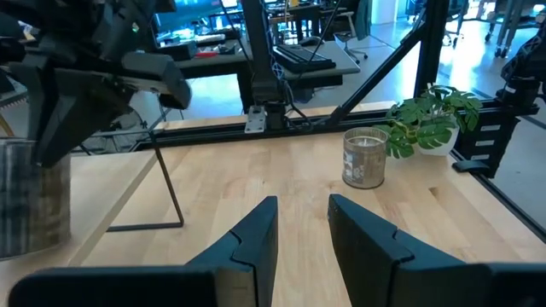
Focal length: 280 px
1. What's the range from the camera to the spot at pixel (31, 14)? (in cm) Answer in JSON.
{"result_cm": 20.3}
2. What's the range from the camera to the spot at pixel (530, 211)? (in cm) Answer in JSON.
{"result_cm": 40.8}
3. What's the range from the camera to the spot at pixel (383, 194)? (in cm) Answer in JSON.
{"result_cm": 48.3}
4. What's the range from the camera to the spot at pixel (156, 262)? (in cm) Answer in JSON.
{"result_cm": 40.5}
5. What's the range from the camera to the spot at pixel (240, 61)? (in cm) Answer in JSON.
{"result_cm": 95.7}
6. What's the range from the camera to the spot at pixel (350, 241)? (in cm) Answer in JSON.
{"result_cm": 8.2}
